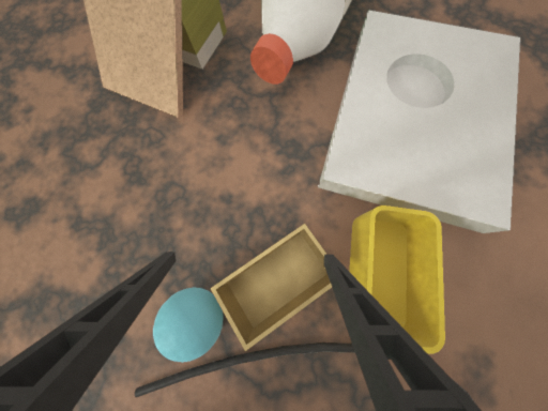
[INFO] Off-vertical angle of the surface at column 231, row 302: 1°
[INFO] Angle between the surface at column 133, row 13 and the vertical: 41°
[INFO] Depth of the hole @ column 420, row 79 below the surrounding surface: 0.4 inches
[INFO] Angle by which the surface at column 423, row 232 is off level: 90°
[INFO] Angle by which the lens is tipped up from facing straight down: 14°
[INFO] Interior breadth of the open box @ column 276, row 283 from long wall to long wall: 1.4 inches
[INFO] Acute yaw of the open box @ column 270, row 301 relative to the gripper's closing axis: 35°
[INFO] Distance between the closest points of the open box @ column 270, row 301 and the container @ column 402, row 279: 0.5 inches
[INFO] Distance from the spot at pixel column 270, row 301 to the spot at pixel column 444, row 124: 7.2 inches
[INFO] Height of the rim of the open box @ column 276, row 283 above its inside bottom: 1.1 inches
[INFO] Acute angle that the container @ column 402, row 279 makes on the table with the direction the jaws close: 82°
